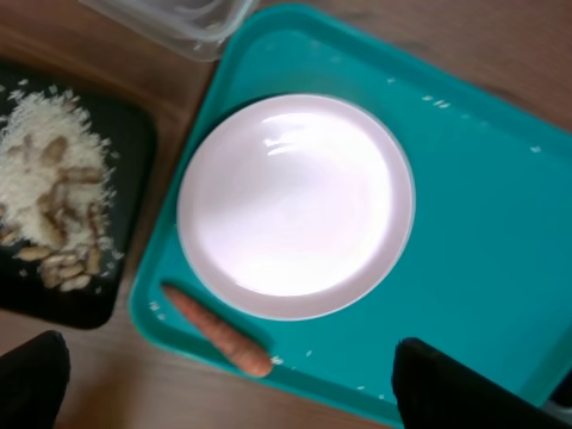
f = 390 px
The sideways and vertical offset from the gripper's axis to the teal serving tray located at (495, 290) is 10 inches to the right and 6 inches down.
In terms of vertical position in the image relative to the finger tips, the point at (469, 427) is further down.
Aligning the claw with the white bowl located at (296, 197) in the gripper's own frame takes 2 inches to the right and 2 inches down.
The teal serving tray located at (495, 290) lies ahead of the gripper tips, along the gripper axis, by 9 inches.
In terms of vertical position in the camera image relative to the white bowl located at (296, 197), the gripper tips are further down.
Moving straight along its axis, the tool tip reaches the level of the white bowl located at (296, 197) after 9 inches.
